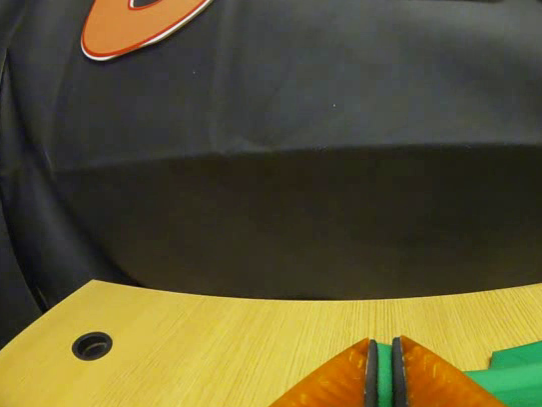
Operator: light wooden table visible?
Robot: Yes
